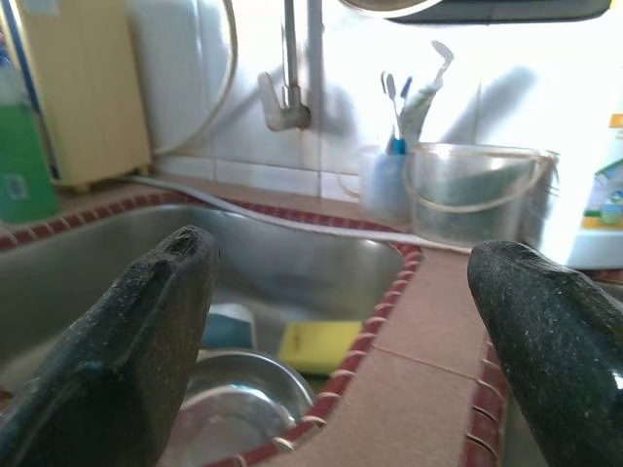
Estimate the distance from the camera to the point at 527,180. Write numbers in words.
thirty-three centimetres

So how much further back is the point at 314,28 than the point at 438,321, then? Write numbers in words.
twenty centimetres

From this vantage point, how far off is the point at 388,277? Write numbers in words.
forty centimetres

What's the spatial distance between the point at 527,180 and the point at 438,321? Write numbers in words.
sixteen centimetres

